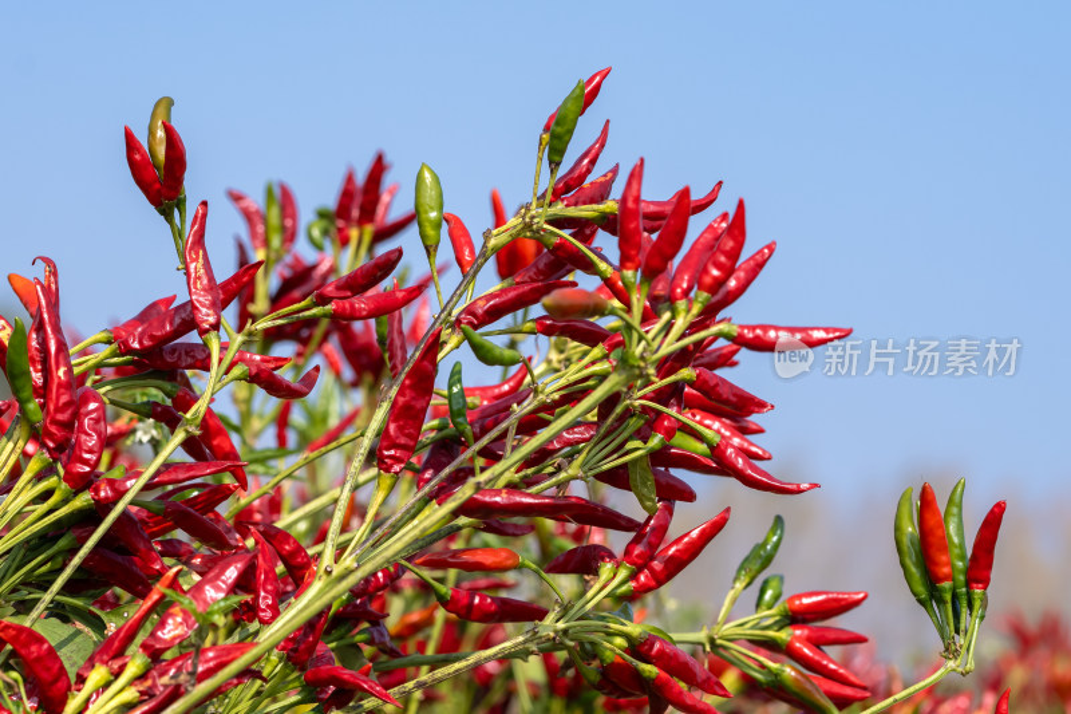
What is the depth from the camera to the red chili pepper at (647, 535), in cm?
170.0
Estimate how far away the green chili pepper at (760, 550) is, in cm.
181.3
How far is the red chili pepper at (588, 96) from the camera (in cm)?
169.2
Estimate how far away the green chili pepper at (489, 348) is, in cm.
161.8
